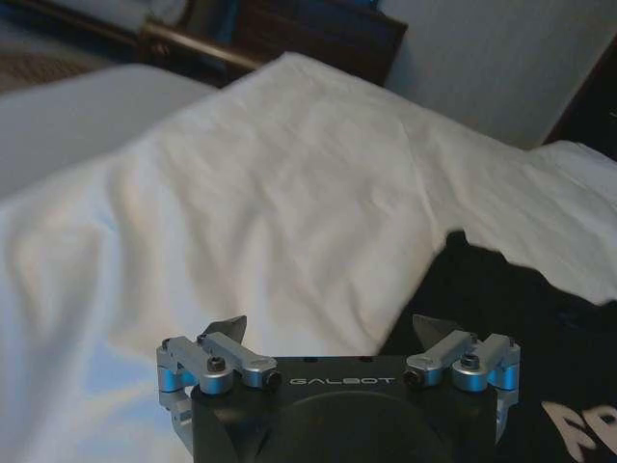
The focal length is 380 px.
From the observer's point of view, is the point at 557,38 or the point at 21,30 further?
the point at 557,38

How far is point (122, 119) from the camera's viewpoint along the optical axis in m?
0.90

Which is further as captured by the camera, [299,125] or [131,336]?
[299,125]

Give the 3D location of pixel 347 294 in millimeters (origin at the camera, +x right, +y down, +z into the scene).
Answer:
(32, 49, 327)

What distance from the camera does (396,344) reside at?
27.9cm

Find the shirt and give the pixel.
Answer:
(501, 328)

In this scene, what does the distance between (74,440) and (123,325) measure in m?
0.07

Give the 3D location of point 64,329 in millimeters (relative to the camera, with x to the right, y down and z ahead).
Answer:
(-146, 54, 223)

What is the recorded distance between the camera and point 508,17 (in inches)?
110.99

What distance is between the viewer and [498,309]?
14.79 inches

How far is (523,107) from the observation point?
3120mm

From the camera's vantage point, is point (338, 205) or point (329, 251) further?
point (338, 205)

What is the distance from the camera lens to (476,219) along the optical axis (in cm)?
58.2

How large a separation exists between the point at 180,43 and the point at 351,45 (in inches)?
62.28

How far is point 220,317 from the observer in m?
0.26

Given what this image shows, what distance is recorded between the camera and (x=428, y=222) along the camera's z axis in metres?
0.50

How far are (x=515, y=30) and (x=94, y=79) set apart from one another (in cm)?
303.1

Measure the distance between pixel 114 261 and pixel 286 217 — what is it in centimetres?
17.7
